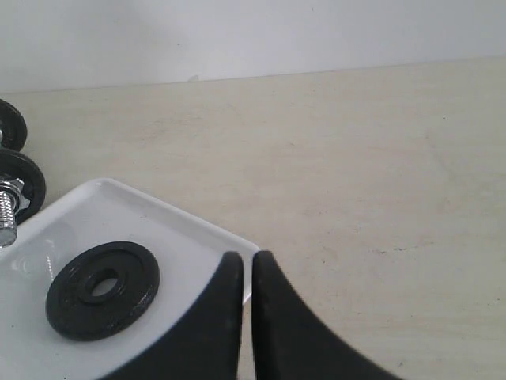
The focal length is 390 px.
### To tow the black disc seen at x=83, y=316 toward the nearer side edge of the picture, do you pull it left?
yes

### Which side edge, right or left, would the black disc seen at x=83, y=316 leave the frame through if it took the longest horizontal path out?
right

